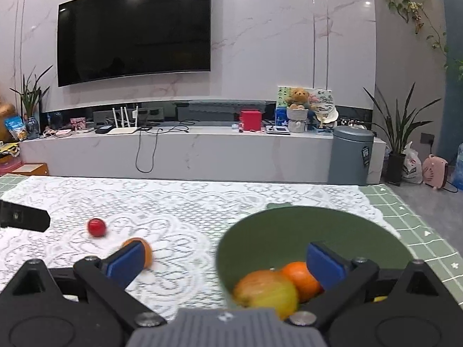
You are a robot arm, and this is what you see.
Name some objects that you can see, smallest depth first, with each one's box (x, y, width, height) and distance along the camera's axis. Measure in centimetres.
orange fruit: [233, 270, 65, 50], 21.6 cm
orange fruit: [281, 261, 42, 42], 24.3 cm
green bowl: [216, 206, 196, 96], 30.7 cm
orange fruit: [122, 238, 31, 30], 31.7 cm
small red fruit: [87, 218, 19, 20], 37.1 cm
gray trash can: [327, 126, 47, 59], 132.0 cm
potted plant: [364, 82, 77, 103], 155.7 cm
red box: [240, 110, 22, 21], 165.9 cm
teddy bear: [285, 88, 24, 20], 166.0 cm
potted plant: [10, 66, 43, 73], 167.6 cm
white router: [107, 107, 30, 28], 169.6 cm

